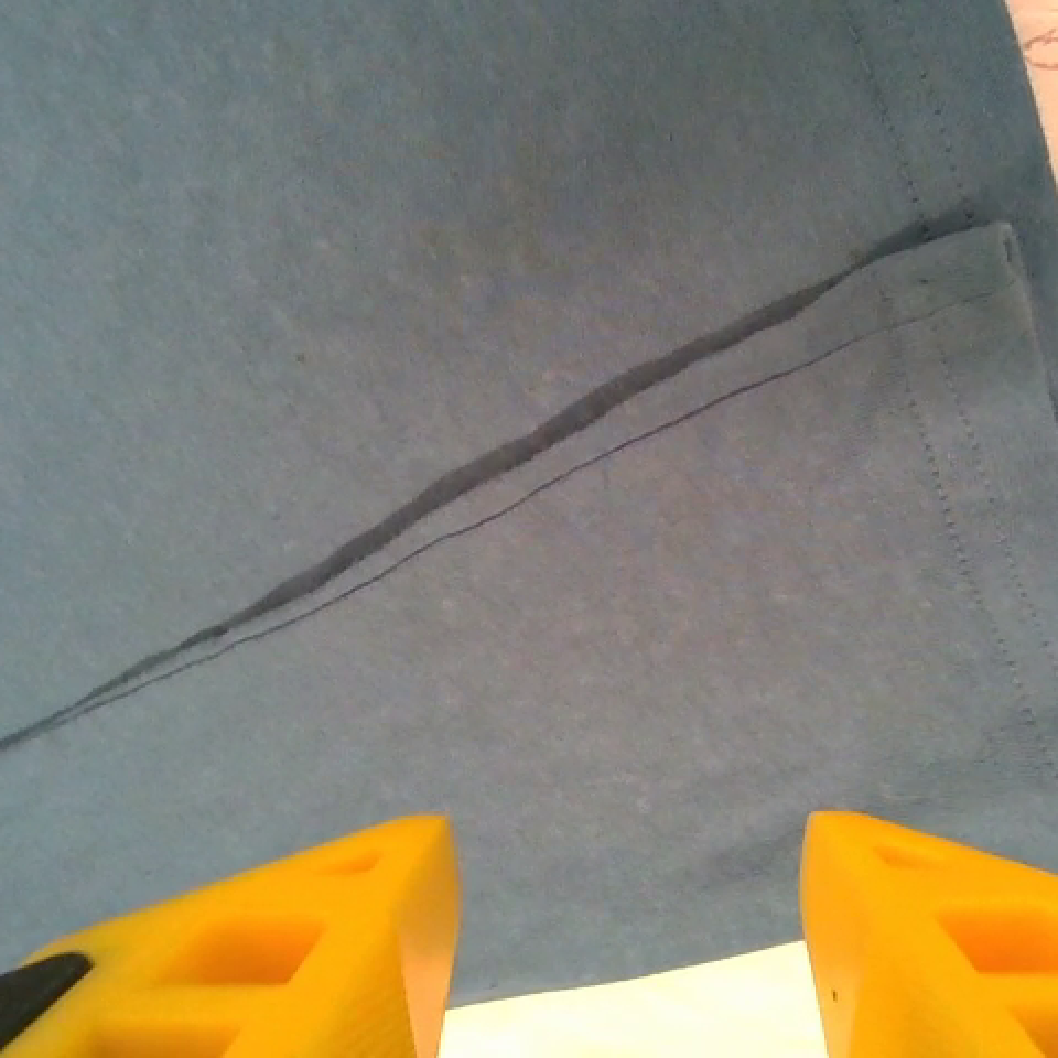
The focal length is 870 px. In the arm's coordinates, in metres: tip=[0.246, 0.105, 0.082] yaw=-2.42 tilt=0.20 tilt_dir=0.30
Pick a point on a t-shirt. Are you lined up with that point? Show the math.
T-shirt: pixel (578, 265)
Going straight down, the gripper lands at: (694, 578)
Gap right in the picture ≈ -0.020 m
Gap up in the picture ≈ 0.056 m
Picture right, in the arm's axes = (cos(yaw), sin(yaw)) = (cos(-2.42), sin(-2.42)) = (-0.751, -0.661)
Picture up, in the arm's axes = (-sin(yaw), cos(yaw)) = (0.661, -0.751)
Move = gap right × picture right + gap up × picture up = -0.020 × (-0.751, -0.661) + 0.056 × (0.661, -0.751) = (0.052, -0.029) m
Target = tip + move = (0.246, 0.105) + (0.052, -0.029) = (0.298, 0.076) m
Distance to move = √(0.052² + (-0.029)²) = 0.060 m
Lined up (within 0.02 m)? 0.060 ≥ 0.02, so no
